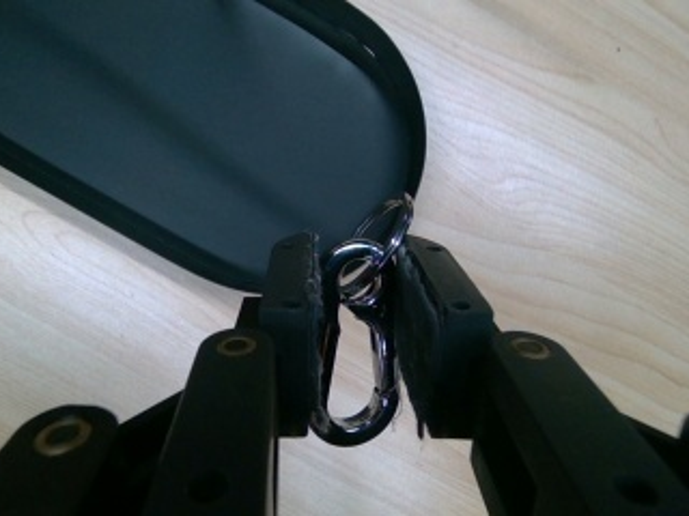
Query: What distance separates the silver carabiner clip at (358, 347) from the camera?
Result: It's about 26.7 centimetres away.
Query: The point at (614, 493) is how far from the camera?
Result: Looks like 4.9 centimetres.
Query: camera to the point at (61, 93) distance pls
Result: Looks like 24.5 centimetres.
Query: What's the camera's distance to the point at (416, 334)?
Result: Approximately 8.5 centimetres.
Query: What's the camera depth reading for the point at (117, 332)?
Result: It's roughly 25.3 centimetres from the lens.
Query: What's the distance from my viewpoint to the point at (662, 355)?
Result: Roughly 28.6 centimetres from the viewpoint.
